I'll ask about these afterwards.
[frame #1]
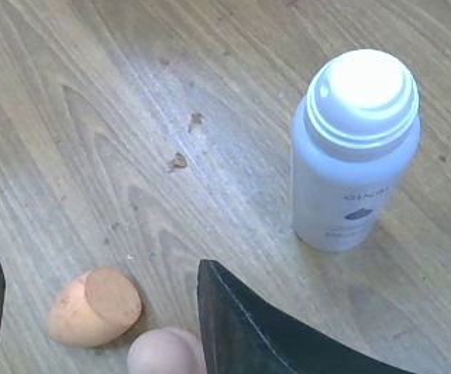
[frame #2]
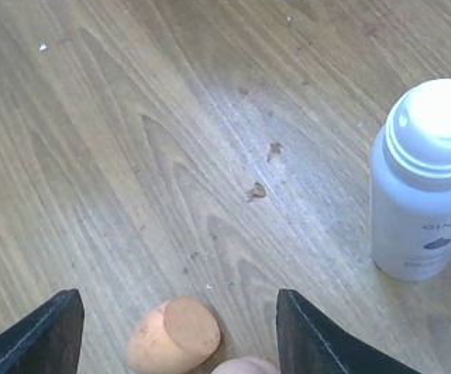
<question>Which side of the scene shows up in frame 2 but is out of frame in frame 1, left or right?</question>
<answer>left</answer>
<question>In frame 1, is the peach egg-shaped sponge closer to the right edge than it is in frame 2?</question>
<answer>no</answer>
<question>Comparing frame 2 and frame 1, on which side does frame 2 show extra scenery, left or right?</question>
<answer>left</answer>
